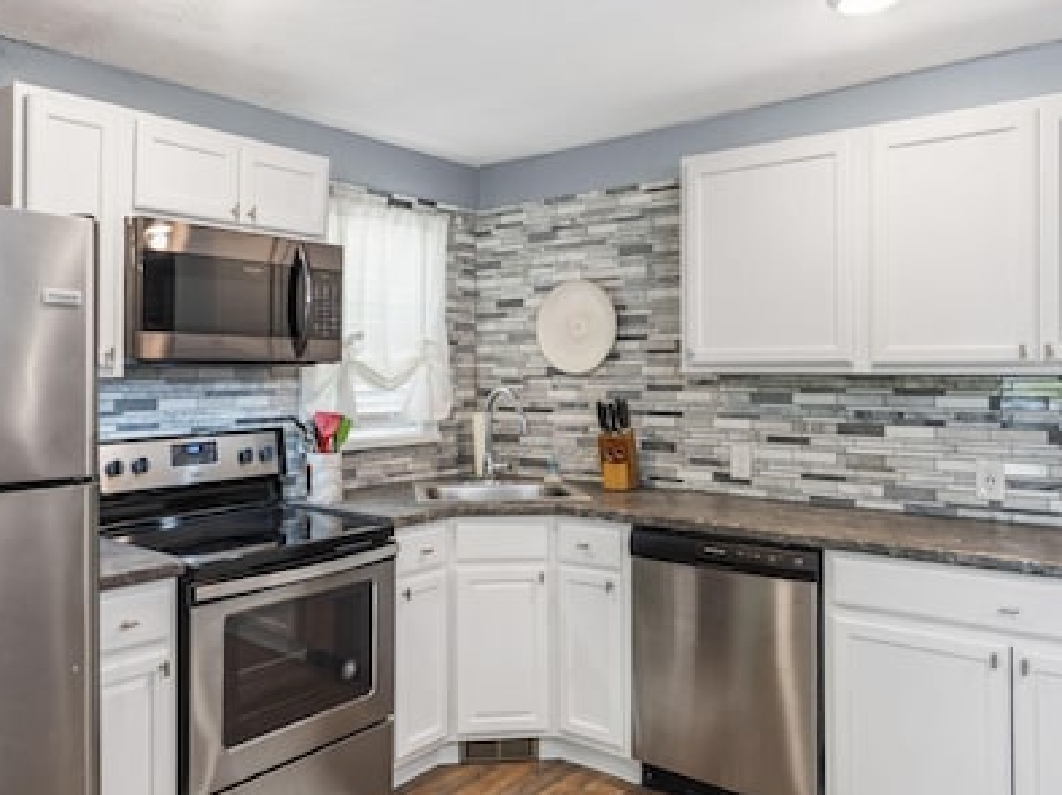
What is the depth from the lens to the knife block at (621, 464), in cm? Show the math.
Edges: (616, 431), (622, 492)
Physical size parallel to the image plane ≈ 24.1 cm
Size in pixels = √((622 - 616)² + (492 - 431)²) = 61 px
Focal length ≈ 900 px
Distance = focal length × physical size / size in pixels = 900 × 24.1 / 61 = 355.6 cm
